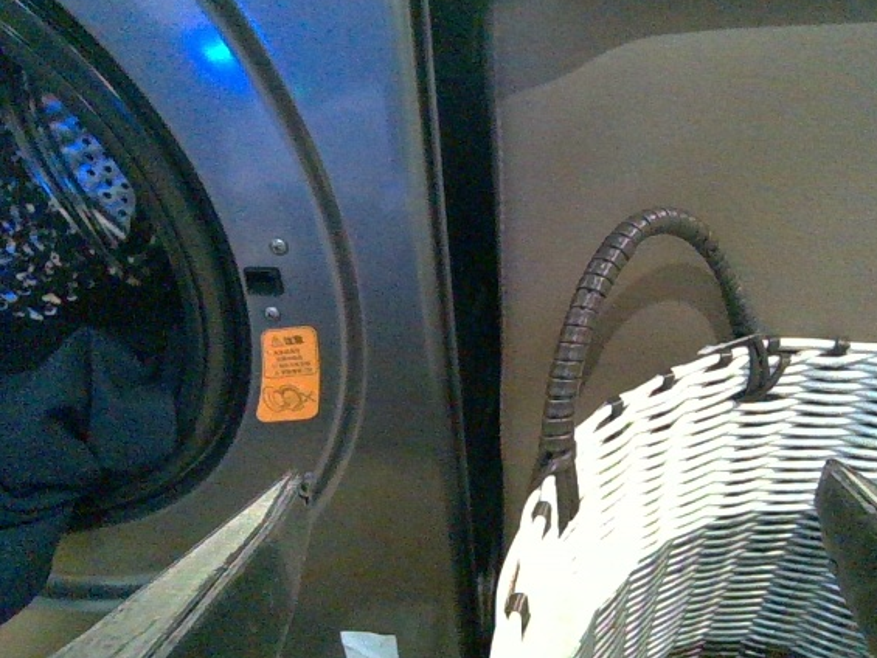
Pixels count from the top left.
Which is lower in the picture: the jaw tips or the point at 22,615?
the point at 22,615
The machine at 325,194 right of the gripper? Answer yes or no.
no
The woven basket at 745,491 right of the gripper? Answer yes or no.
yes
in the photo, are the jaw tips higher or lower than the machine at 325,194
lower
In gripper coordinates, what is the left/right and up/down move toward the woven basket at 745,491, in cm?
13.2 cm to the right; 17.8 cm down
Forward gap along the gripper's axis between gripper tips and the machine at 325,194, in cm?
20.1 cm
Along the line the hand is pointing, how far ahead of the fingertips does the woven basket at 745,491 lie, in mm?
185 mm
